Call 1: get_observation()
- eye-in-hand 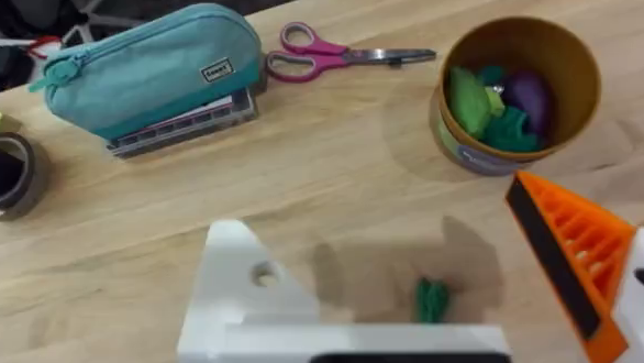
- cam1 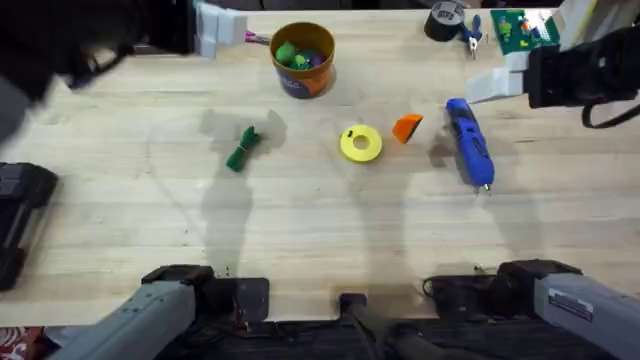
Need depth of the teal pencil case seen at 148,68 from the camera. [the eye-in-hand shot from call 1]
~44.1 cm
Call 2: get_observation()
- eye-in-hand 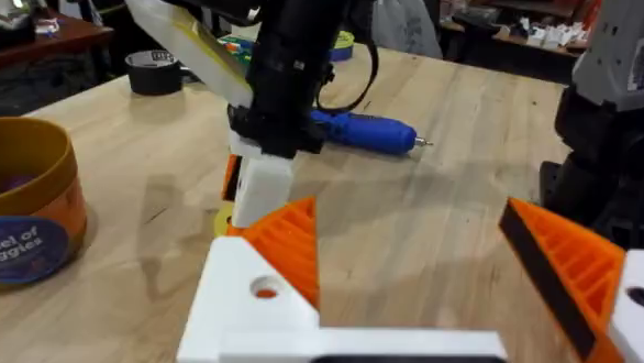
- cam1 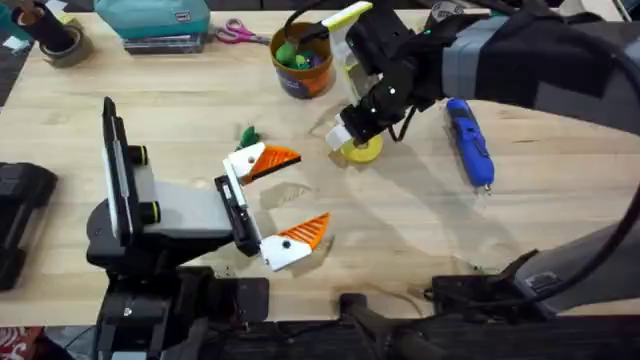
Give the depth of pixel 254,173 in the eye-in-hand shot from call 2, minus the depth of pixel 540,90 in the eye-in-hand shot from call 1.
-12.4 cm
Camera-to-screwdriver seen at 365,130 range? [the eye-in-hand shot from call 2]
~54.8 cm
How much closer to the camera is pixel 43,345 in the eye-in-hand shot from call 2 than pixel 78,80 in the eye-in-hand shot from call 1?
14.2 cm
